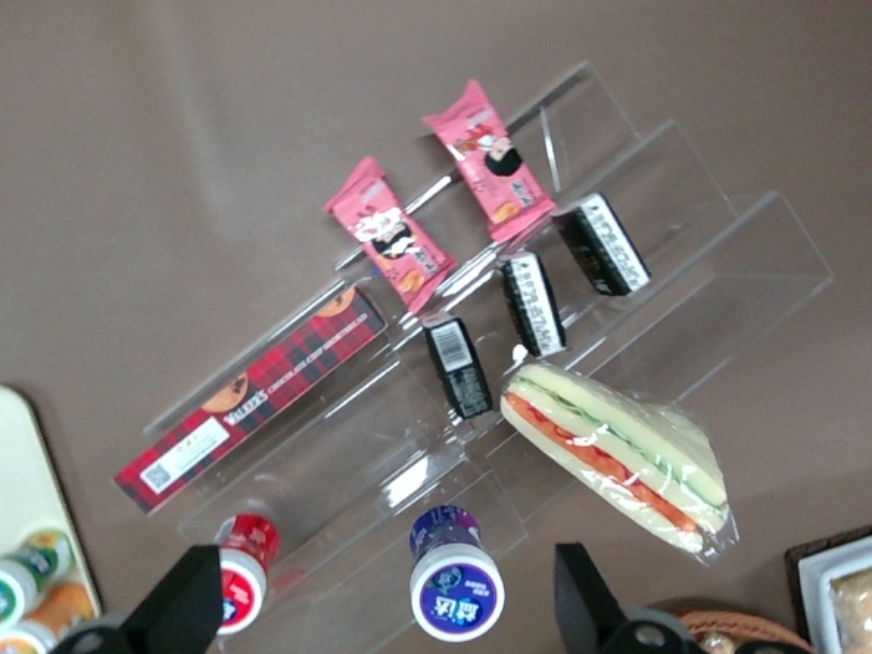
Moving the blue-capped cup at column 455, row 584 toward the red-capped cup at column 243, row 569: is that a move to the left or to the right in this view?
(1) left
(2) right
1
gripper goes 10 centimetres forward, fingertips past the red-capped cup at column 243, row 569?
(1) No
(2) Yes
1
